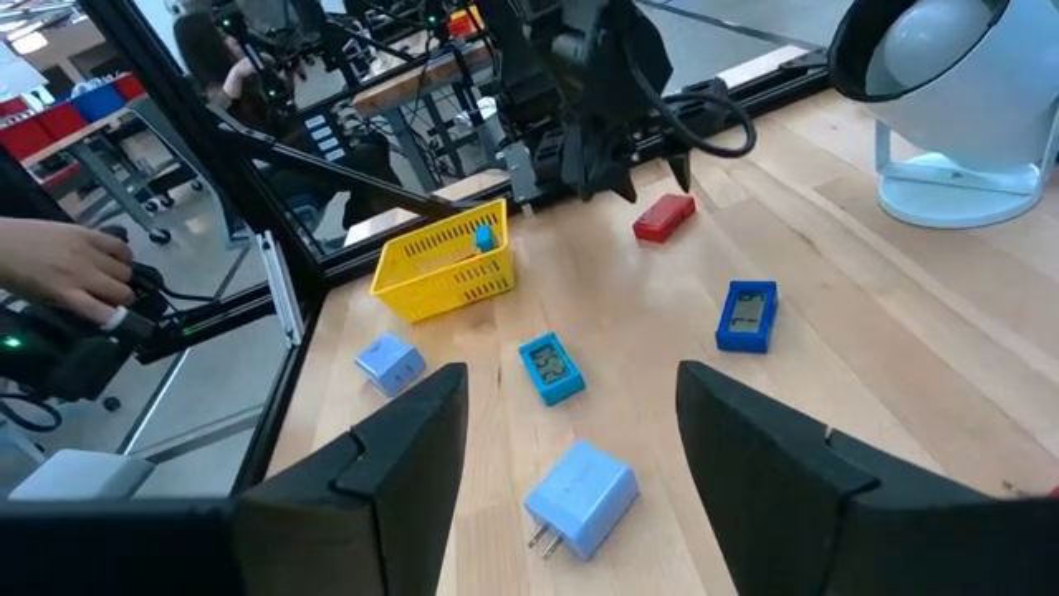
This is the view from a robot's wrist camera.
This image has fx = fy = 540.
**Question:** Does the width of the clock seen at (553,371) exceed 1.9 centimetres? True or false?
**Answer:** True

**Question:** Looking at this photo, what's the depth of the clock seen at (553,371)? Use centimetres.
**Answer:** Approx. 42.9 centimetres

